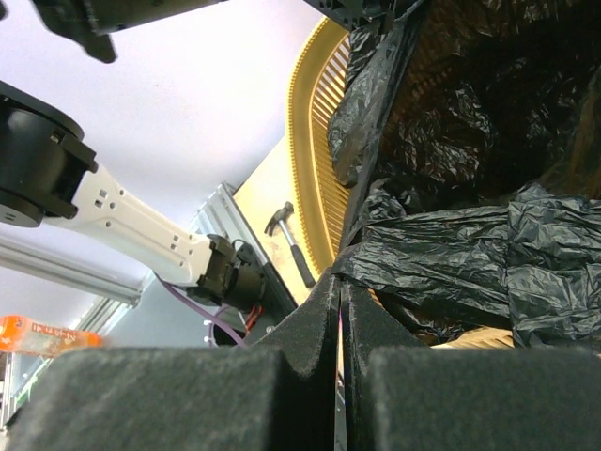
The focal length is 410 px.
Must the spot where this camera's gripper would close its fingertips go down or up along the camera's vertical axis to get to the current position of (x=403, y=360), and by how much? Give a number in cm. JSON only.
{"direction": "up", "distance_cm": 1.7}

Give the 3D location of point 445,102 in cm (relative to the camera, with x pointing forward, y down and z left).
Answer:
(28.9, -9.0, -10.6)

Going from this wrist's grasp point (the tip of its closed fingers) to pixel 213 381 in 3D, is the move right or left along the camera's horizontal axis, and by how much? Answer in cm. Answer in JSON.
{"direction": "left", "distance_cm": 2.1}

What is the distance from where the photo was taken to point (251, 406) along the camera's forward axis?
1.23 inches

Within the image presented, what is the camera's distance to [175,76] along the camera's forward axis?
71.5 cm

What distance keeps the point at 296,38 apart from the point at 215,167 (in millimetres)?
291

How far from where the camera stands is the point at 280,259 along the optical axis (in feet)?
2.167

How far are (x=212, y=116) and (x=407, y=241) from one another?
0.691 m

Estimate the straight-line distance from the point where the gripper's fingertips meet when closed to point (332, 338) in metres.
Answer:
0.063

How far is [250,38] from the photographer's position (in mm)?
728

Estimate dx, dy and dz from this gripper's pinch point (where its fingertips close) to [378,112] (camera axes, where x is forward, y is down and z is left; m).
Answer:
(0.063, -0.087, -0.027)

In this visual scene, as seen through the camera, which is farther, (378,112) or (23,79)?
(23,79)

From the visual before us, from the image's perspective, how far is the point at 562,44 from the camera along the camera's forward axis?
0.282 meters

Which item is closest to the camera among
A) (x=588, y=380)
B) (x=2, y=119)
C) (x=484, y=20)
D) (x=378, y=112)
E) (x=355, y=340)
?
(x=588, y=380)

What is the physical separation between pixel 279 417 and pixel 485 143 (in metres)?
0.310

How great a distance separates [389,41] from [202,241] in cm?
37.7

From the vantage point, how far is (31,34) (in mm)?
612

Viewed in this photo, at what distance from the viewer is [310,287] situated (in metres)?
0.589

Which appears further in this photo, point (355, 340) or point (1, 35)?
point (1, 35)

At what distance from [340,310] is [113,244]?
1.297 ft

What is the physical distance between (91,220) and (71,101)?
373mm

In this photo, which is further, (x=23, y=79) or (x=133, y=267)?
(x=133, y=267)

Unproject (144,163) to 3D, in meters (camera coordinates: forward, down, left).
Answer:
(0.778, -0.114, 0.282)

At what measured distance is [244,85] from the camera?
2.527 ft

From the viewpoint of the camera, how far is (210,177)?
2.778ft

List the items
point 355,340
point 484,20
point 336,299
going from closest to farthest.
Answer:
1. point 355,340
2. point 336,299
3. point 484,20

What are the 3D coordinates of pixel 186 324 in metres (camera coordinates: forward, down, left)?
(0.741, 0.175, 0.199)
